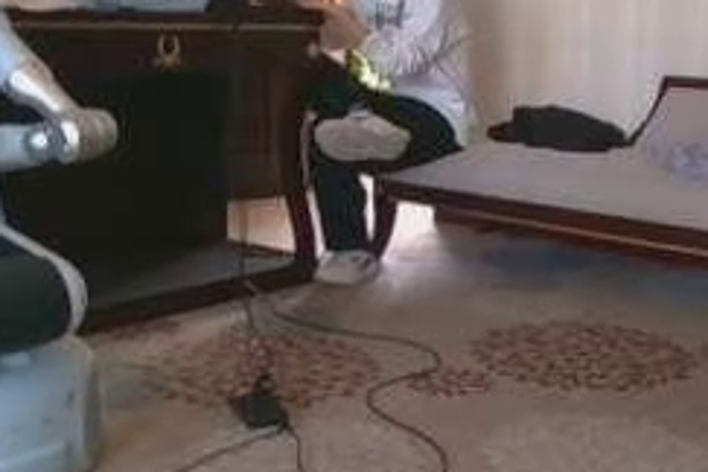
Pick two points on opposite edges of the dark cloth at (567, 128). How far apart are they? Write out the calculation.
Real size ≈ 44.8 cm
Endpoints: (493, 128), (616, 128)
Apparent size = 616 - 493 = 123 px
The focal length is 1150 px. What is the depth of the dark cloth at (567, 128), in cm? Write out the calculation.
Depth = focal length × real size / apparent size = 1150 × 44.8 / 123 = 418.9 cm
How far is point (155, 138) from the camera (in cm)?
316.6
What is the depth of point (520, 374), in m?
2.77
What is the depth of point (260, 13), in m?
3.22
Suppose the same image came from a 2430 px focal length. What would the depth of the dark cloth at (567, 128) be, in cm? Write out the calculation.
Depth = focal length × real size / apparent size = 2430 × 44.8 / 123 = 885.1 cm
